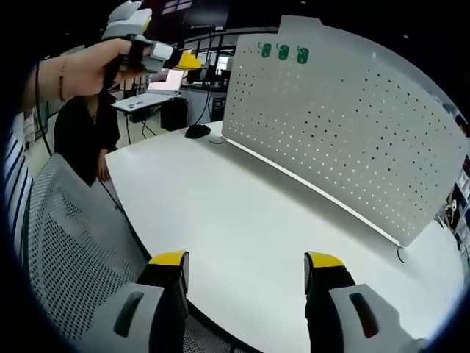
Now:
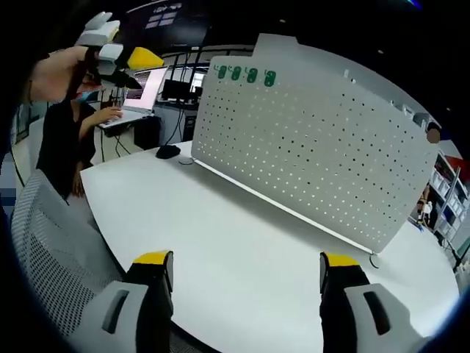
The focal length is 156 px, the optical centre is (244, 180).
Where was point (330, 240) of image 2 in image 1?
[363, 228]
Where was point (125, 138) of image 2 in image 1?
[151, 122]
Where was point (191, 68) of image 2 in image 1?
[215, 52]
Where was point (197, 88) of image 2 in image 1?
[222, 71]
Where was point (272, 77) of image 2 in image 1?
[305, 54]
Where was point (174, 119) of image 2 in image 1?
[201, 101]
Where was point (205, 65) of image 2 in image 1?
[229, 48]
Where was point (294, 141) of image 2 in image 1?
[331, 121]
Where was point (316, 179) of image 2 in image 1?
[353, 162]
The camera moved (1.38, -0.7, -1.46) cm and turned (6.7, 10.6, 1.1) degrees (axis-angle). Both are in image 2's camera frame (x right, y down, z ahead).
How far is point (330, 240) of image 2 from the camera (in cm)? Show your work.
In image 1: (363, 228)
Lens distortion: too large to triangulate
Depth by eye ≈ 34.2 cm
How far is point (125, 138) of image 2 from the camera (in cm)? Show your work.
In image 1: (151, 122)
Lens distortion: too large to triangulate
Depth by eye ≈ 234.4 cm
